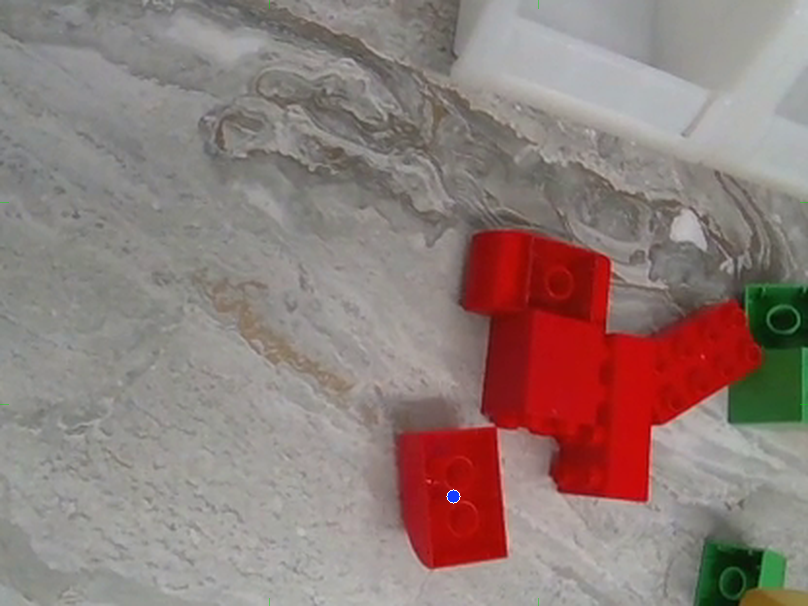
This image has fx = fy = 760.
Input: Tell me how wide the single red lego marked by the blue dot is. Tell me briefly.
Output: About 1.4 inches.
